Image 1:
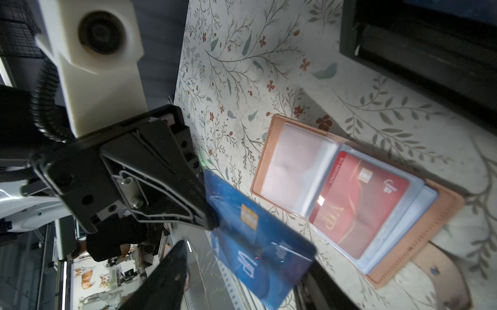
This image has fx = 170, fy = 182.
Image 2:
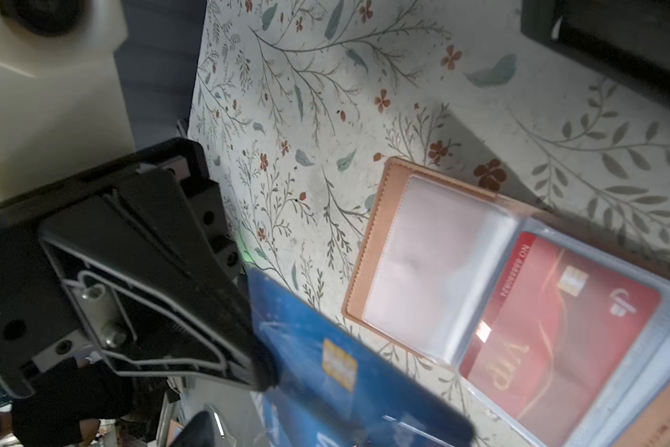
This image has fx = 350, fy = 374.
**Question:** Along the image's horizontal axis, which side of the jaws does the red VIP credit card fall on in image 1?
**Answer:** Right

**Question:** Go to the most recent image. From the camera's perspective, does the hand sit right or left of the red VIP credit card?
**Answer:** Left

